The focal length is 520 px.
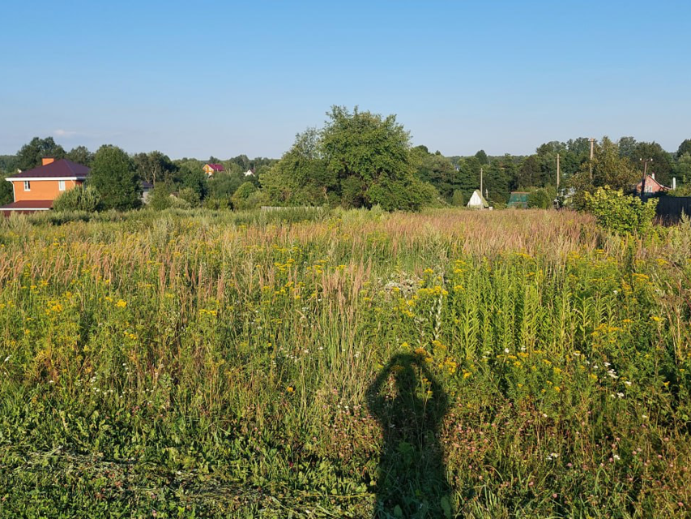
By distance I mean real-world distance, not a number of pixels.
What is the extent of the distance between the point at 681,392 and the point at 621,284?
82.4 inches

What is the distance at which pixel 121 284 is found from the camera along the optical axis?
6.41 m

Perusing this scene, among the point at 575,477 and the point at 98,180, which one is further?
the point at 98,180

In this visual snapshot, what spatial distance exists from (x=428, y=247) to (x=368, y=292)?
140 inches

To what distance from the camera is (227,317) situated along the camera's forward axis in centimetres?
516

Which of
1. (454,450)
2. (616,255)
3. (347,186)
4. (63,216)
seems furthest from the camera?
(347,186)

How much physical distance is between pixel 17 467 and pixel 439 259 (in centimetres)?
570

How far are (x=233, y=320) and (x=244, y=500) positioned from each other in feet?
8.30

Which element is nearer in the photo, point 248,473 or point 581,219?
point 248,473

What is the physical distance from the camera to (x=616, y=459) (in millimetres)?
3201

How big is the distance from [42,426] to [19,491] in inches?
31.8

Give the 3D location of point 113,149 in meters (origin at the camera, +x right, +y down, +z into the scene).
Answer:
(-19.34, -9.13, 42.58)

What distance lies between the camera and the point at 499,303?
5.15 meters

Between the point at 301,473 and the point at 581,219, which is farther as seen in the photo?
the point at 581,219

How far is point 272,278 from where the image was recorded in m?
6.04

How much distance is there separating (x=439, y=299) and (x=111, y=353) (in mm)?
2961

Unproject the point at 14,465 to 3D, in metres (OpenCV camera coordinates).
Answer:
(-2.16, 1.34, 3.33)

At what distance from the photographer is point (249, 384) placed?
416cm

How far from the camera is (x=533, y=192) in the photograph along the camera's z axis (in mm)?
62908

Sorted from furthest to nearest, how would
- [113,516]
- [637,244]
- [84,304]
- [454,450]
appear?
1. [637,244]
2. [84,304]
3. [454,450]
4. [113,516]

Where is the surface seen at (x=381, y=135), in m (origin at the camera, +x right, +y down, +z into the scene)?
(1.79, -6.12, 25.60)

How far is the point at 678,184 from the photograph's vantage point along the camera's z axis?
78936 millimetres

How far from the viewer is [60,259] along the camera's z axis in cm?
748
